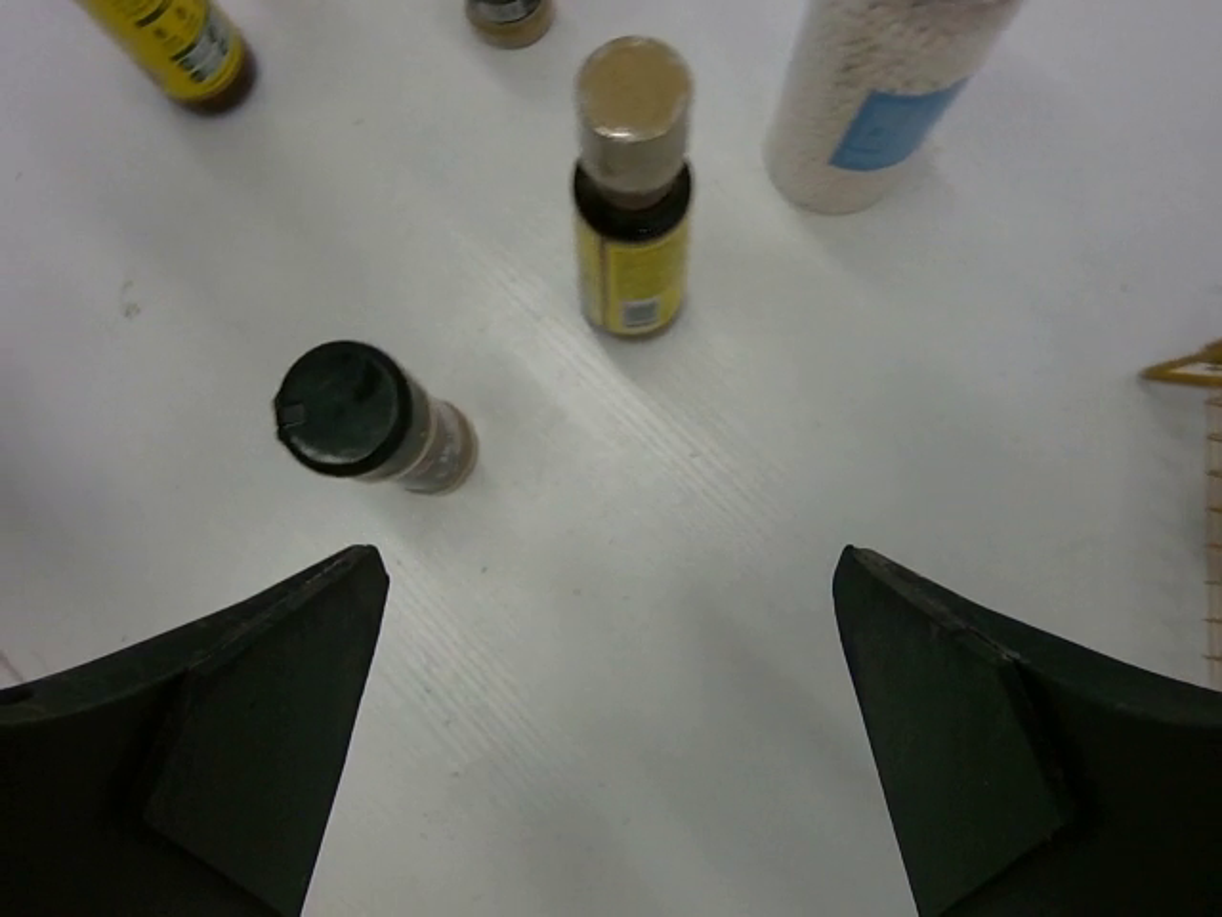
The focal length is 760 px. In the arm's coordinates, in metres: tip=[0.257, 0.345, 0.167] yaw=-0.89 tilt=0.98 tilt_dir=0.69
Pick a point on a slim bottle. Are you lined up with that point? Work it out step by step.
Slim bottle: pixel (634, 85)
Spot straight below the gripper: (617, 556)
Gap right in the picture ≈ 0.008 m
Gap up in the picture ≈ 0.110 m
Picture right, in the arm's axes = (cos(yaw), sin(yaw)) = (cos(-0.89), sin(-0.89)) = (0.629, -0.777)
Picture up, in the arm's axes = (-sin(yaw), cos(yaw)) = (0.777, 0.629)
Move = gap right · picture right + gap up · picture up = 0.008 · (0.629, -0.777) + 0.110 · (0.777, 0.629) = (0.091, 0.063) m
New position = tip + move = (0.257, 0.345) + (0.091, 0.063) = (0.348, 0.408) m
Length of the move = √(0.091² + 0.063²) = 0.111 m
Lined up (within 0.02 m)? 0.111 ≥ 0.02, so no
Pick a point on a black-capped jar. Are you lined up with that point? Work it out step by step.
Black-capped jar: pixel (354, 419)
Spot straight below the gripper: (617, 556)
Gap right in the picture ≈ -0.073 m
Gap up in the picture ≈ 0.040 m
Picture right, in the arm's axes = (cos(yaw), sin(yaw)) = (cos(-0.89), sin(-0.89)) = (0.629, -0.777)
Picture up, in the arm's axes = (-sin(yaw), cos(yaw)) = (0.777, 0.629)
Move = gap right · picture right + gap up · picture up = -0.073 · (0.629, -0.777) + 0.040 · (0.777, 0.629) = (-0.015, 0.082) m
New position = tip + move = (0.257, 0.345) + (-0.015, 0.082) = (0.242, 0.427) m
Length of the move = √((-0.015)² + 0.082²) = 0.083 m
Lined up (within 0.02 m)? 0.083 ≥ 0.02, so no
